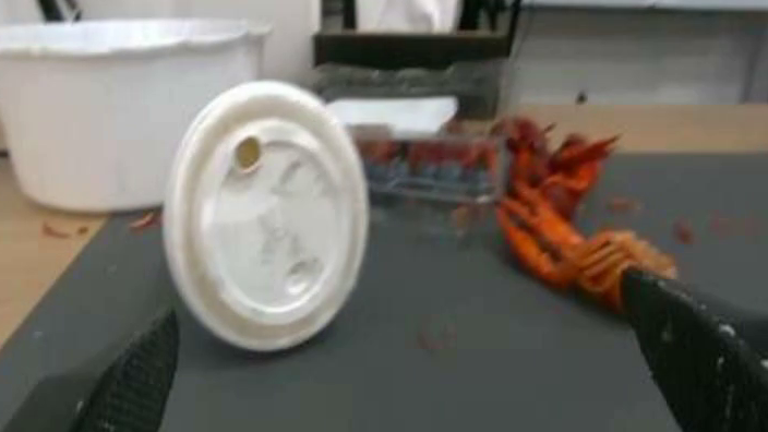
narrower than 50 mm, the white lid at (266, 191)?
no

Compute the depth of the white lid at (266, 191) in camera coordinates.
about 226 mm

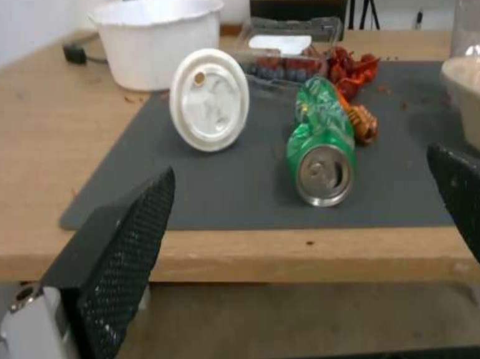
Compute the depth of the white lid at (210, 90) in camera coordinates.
about 344 mm

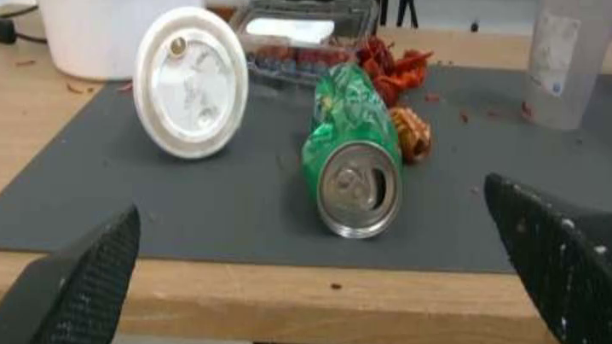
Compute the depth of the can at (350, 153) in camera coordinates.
about 254 mm

